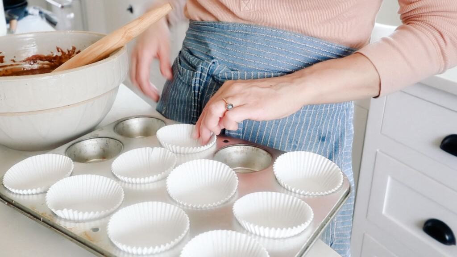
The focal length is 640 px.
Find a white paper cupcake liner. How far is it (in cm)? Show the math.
Position in the image: (148, 227)
Edge pixels: (108, 233), (189, 223)
Size in the image = sqrt((189 - 108)**2 + (233 - 223)**2) = 82 px
Actual size ~ 7.4 cm
Depth = focal length * actual size / size in the image = 640 * 7.4 / 82 = 57.8 cm
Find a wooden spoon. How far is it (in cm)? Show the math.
Position in the image: (115, 39)
Edge pixels: (52, 72), (171, 6)
Size in the image = sqrt((171 - 52)**2 + (72 - 6)**2) = 136 px
Actual size ~ 14.6 cm
Depth = focal length * actual size / size in the image = 640 * 14.6 / 136 = 68.7 cm
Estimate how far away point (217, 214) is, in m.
0.583
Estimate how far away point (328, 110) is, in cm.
72.2
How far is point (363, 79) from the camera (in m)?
0.646
